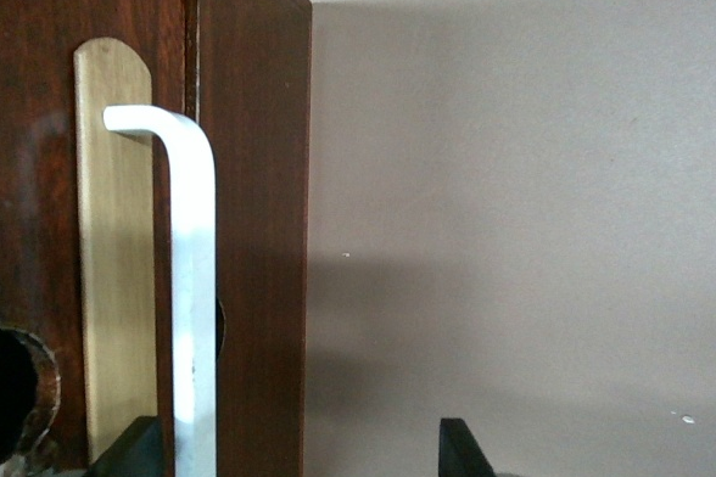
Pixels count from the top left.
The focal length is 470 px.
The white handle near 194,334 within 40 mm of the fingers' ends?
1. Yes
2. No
2
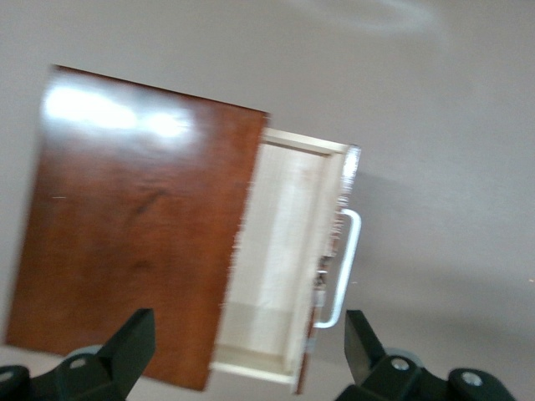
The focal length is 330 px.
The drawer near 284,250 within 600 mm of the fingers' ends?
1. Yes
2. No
1
